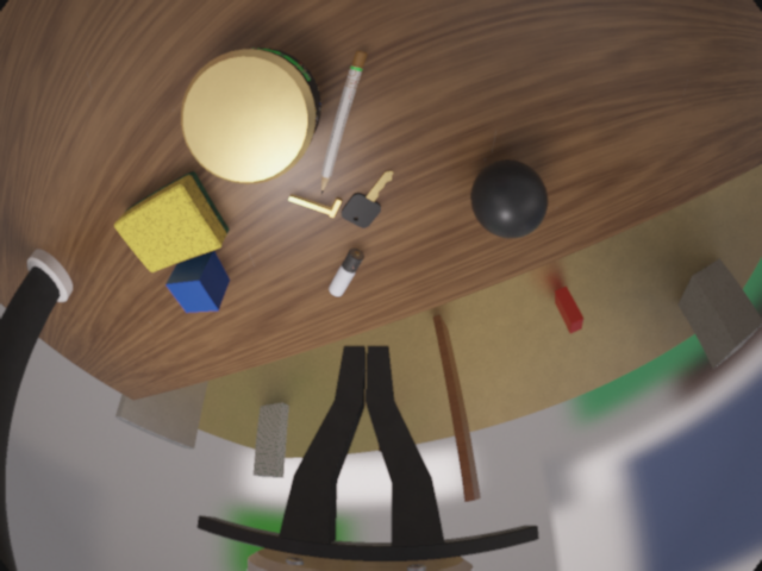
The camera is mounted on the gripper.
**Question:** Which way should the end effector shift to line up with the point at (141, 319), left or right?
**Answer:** For the point at (141, 319), it's left.

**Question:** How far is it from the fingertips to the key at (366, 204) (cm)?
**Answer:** I estimate 12.5 cm.

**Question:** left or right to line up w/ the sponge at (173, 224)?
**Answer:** The answer is left.

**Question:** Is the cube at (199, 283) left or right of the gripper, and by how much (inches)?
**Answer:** About 5.8 in left, I think.

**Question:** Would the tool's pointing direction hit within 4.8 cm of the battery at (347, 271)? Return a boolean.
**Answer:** False

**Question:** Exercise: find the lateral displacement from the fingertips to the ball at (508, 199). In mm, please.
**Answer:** Something like 85 mm right.

